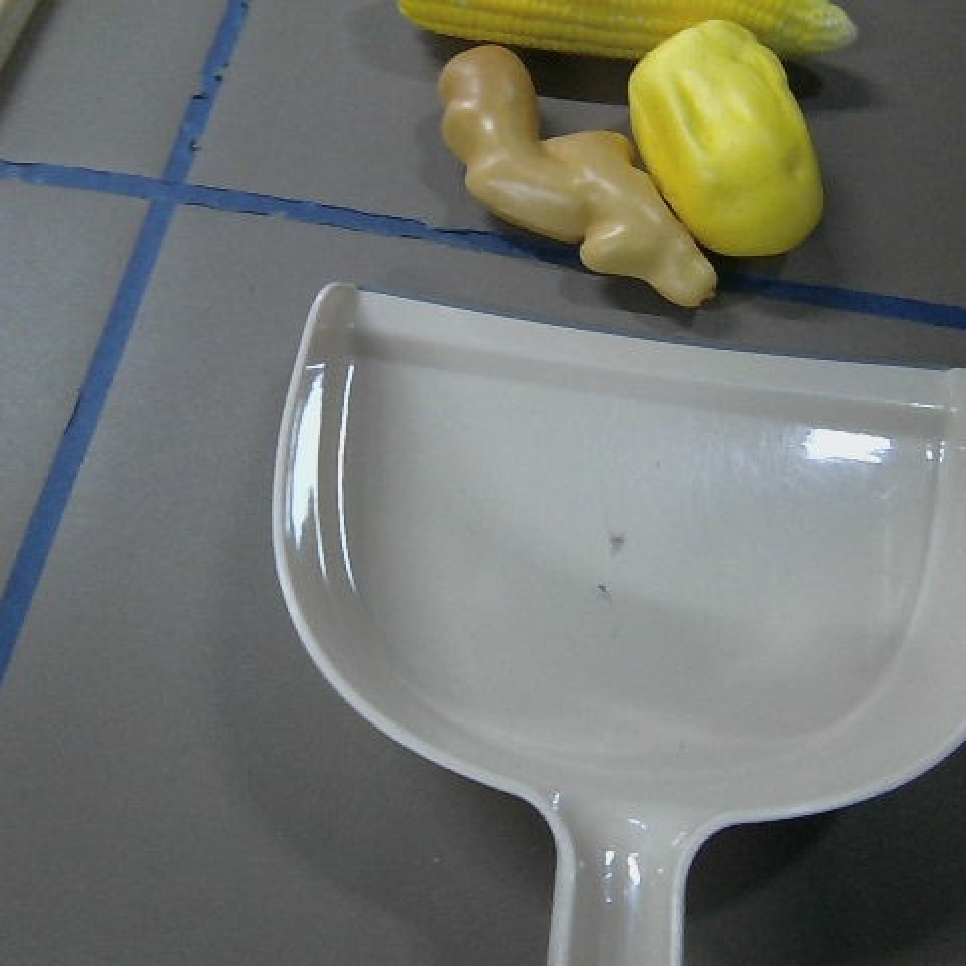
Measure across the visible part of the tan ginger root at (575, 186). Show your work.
True span ≈ 13.0 cm
Edges: (438, 84), (714, 291)
Span in pixels = √((714 − 438)² + (291 − 84)²) = 345 px
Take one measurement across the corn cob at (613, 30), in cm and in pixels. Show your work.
True span ≈ 17.1 cm
Edges: (425, 30), (856, 30)
Span in pixels = 856 − 425 = 431 px
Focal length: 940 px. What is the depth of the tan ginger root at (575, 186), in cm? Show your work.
Distance from the camera = focal length × true span / span in pixels = 940 × 13.0 / 345 = 35.4 cm
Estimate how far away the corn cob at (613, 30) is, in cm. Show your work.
Distance from the camera = focal length × true span / span in pixels = 940 × 17.1 / 431 = 37.3 cm
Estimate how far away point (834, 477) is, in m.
0.322
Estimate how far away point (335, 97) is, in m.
0.382
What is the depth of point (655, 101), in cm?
33.1
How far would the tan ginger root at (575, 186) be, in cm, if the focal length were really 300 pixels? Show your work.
Distance from the camera = focal length × true span / span in pixels = 300 × 13.0 / 345 = 11.3 cm
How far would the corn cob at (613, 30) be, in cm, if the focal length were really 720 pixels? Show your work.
Distance from the camera = focal length × true span / span in pixels = 720 × 17.1 / 431 = 28.6 cm
